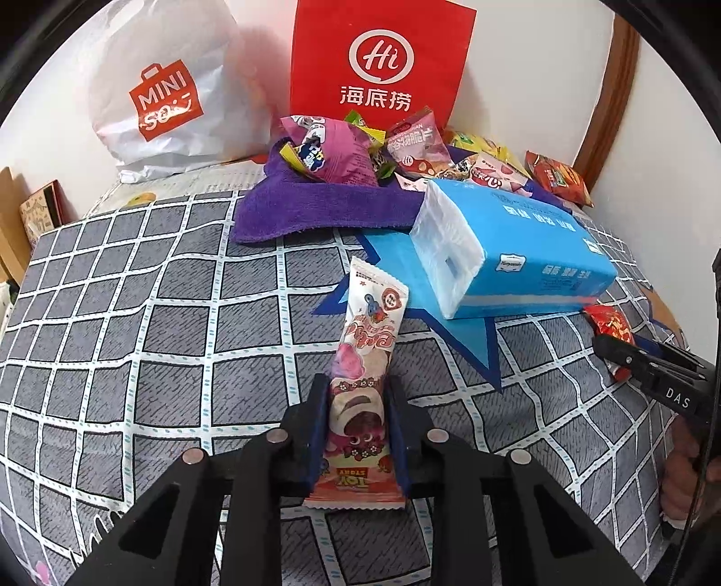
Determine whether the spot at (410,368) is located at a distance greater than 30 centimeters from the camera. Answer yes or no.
No.
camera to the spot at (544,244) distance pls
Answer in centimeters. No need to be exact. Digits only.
13
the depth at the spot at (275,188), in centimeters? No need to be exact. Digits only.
17
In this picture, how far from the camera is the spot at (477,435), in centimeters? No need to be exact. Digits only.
11
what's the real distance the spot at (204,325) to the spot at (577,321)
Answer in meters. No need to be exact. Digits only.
0.27
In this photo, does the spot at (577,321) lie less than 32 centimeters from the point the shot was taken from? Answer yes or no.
Yes.
